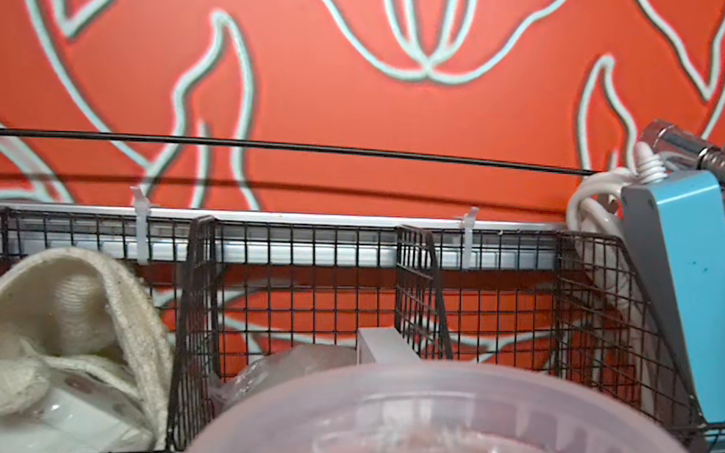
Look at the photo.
From where the picture was taken, the point at x=20, y=15 is about 36.5 centimetres away.
Judging by eye, the point at x=618, y=160 is 41.0 centimetres from the camera.
distance from the point at x=402, y=256 to the point at x=315, y=106 is roughly 11.2 centimetres
The distance between the camera and the point at x=402, y=256 comes out to 33.9 centimetres.
